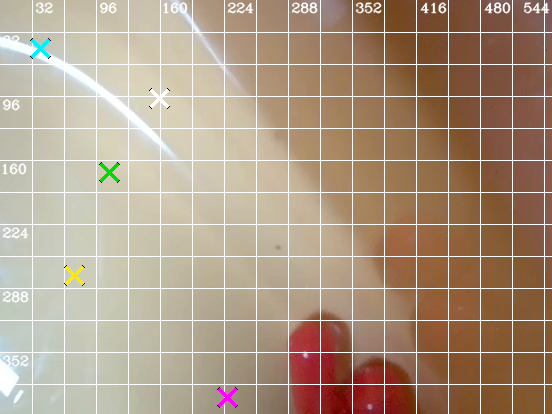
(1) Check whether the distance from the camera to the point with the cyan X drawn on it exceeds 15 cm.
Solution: no
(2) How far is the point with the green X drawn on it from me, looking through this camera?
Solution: 7.6 cm
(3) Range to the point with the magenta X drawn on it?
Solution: 8.9 cm
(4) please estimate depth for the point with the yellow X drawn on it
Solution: 7.9 cm
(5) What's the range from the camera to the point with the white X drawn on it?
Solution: 7.6 cm
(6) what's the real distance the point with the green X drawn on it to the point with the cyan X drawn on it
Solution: 2.0 cm
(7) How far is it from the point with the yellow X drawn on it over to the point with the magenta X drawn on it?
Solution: 3.8 cm
